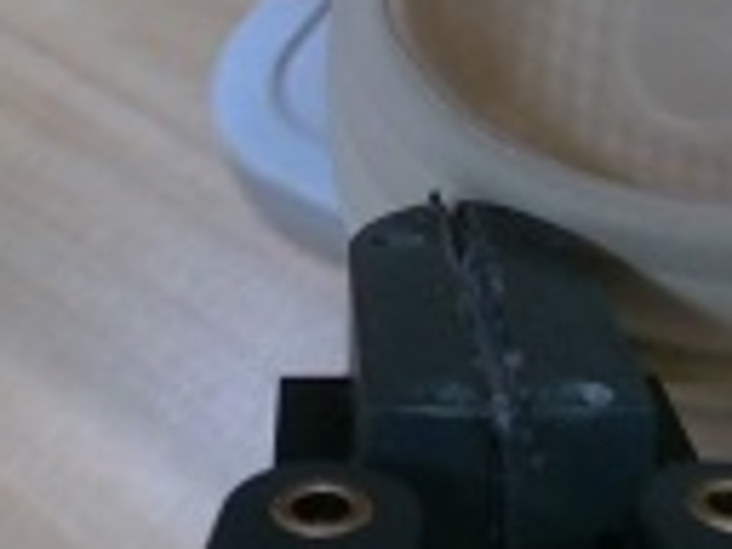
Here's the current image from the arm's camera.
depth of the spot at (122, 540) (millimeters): 160
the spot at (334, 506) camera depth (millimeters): 72
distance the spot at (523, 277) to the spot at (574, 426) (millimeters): 15
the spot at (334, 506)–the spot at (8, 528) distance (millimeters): 105
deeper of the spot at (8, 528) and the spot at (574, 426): spot at (8, 528)
